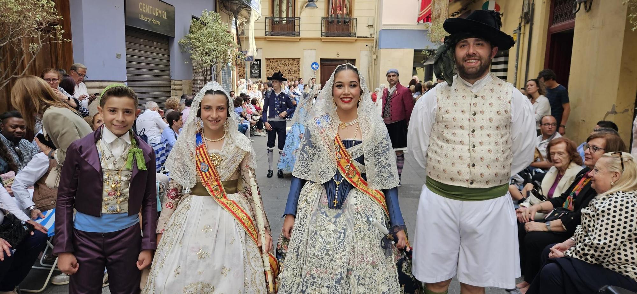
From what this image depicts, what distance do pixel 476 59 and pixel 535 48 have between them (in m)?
7.21

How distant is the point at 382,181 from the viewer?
9.64ft

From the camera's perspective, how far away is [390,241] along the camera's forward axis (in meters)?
2.83

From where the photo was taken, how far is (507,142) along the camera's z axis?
270 centimetres

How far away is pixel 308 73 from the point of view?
30.1m

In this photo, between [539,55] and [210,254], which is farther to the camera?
[539,55]

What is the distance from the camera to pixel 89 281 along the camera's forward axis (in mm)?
2658

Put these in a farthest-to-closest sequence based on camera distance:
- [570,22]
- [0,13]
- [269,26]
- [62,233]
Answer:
1. [269,26]
2. [570,22]
3. [0,13]
4. [62,233]

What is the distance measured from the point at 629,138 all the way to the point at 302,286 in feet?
18.7

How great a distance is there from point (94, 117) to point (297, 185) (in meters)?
2.81

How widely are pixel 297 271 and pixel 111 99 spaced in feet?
5.21

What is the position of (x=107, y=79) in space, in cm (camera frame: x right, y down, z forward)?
(-455, -146, 936)

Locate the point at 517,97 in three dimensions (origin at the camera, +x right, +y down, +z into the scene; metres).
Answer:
(1.23, -0.31, 2.67)

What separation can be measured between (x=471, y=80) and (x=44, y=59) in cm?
783

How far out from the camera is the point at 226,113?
3033mm

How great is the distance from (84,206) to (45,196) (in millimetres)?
1725

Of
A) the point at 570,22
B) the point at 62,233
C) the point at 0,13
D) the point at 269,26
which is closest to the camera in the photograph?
the point at 62,233

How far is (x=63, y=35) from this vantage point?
822 centimetres

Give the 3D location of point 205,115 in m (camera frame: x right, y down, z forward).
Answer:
(-0.78, -0.22, 2.97)

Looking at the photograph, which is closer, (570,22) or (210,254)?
(210,254)

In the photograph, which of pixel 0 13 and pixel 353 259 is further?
pixel 0 13

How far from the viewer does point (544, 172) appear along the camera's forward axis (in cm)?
511

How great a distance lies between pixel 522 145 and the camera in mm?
2723
